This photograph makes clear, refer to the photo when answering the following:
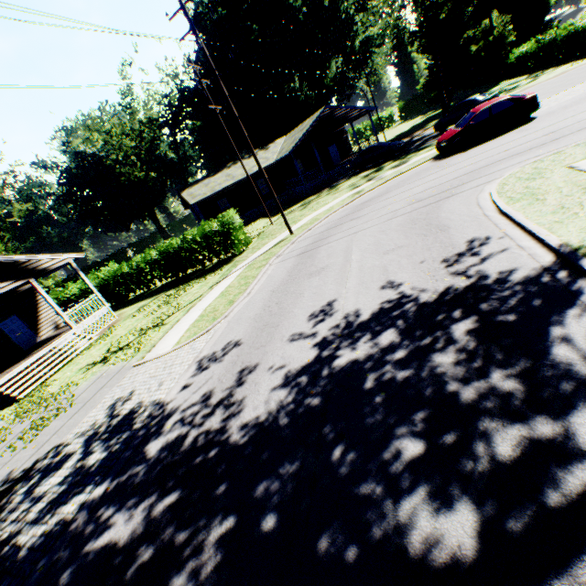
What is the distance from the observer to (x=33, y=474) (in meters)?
7.27

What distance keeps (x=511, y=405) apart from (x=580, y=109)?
55.4 ft

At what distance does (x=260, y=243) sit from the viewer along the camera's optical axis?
19438 mm

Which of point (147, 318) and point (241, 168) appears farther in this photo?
point (241, 168)

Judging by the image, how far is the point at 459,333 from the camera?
5016 mm

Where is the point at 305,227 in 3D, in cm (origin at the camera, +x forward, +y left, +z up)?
(1734, -73, 388)

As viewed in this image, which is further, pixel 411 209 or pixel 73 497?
pixel 411 209

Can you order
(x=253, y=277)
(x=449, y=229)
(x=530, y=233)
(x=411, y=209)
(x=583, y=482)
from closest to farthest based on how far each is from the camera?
(x=583, y=482) → (x=530, y=233) → (x=449, y=229) → (x=411, y=209) → (x=253, y=277)

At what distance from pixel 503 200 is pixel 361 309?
5601 millimetres

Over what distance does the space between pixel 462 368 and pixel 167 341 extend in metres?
9.85

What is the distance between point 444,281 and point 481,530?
478 centimetres

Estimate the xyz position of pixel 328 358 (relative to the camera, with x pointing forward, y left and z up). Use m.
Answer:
(6.01, -0.72, -1.34)

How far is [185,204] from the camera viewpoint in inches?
1549

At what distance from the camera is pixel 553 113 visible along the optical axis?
14.5 m

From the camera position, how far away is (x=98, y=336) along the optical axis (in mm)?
16828

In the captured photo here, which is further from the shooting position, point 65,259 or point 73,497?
point 65,259

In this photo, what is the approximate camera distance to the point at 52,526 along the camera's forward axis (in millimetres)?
5344

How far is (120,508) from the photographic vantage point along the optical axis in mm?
5023

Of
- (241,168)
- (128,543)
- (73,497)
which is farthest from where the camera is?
(241,168)

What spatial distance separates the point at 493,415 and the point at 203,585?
13.2ft

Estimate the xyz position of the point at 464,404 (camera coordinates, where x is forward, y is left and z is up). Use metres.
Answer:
(3.91, -2.29, -1.48)

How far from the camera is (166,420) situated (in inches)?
263

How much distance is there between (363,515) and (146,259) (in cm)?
2235
